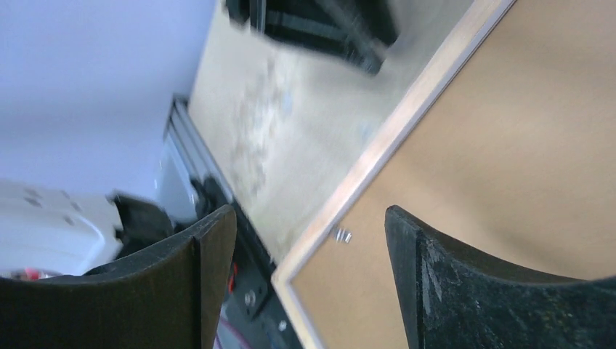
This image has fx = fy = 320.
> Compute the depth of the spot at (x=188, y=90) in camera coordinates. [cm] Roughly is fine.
Roughly 55 centimeters.
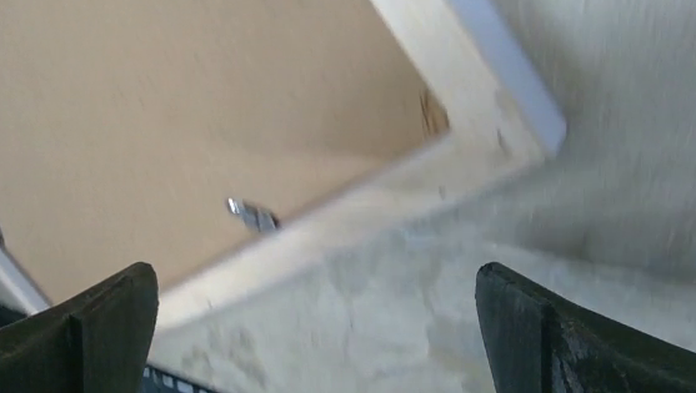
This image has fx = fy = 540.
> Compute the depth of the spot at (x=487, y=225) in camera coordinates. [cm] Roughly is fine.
Roughly 16 centimeters.
